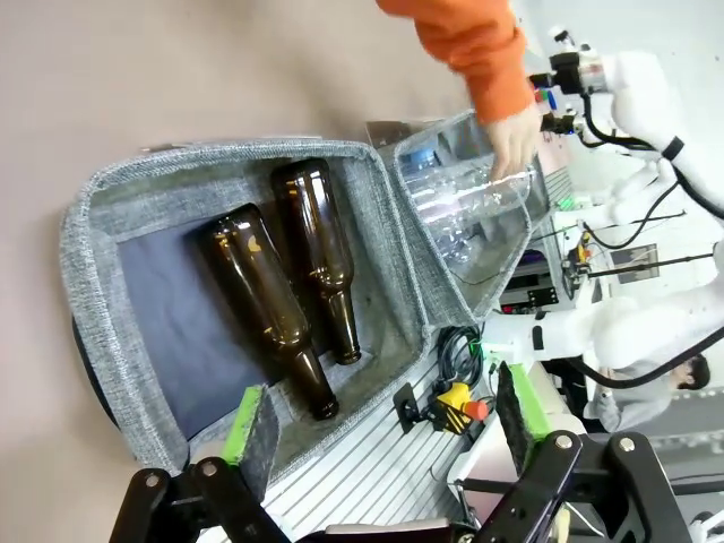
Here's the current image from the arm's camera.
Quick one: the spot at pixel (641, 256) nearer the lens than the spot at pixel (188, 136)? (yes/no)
no
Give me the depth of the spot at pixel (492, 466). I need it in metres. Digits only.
0.830
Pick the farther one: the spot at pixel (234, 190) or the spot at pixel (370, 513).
spot at pixel (370, 513)
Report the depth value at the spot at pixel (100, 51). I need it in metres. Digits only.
0.248
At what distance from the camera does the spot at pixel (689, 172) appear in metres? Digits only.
0.559
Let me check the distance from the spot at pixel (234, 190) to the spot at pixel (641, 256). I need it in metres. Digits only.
3.165
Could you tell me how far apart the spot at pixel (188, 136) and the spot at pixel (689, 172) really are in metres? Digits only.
0.782
